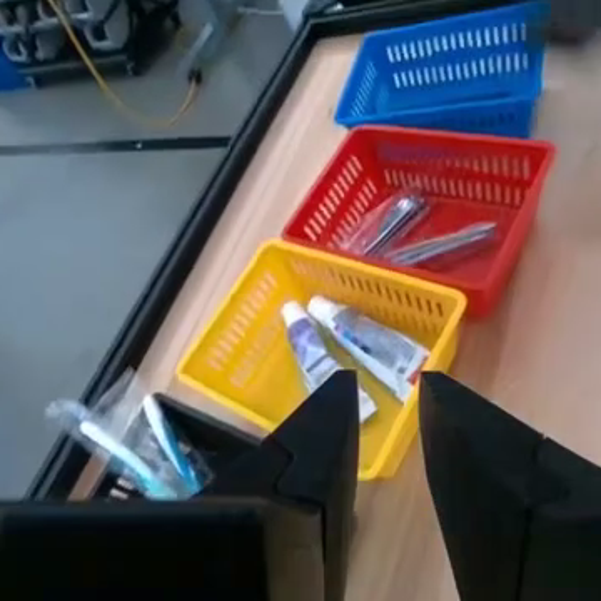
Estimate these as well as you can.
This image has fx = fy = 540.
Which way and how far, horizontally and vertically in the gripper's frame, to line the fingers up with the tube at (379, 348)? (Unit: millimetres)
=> 13 millimetres right, 87 millimetres down.
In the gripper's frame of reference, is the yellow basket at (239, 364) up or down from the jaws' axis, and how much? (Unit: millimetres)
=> 109 millimetres down.
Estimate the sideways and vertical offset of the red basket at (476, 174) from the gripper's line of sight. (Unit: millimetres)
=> 82 millimetres right, 13 millimetres up.
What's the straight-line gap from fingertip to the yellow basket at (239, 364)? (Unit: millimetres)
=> 274 millimetres.
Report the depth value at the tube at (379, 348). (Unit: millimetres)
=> 341 millimetres.
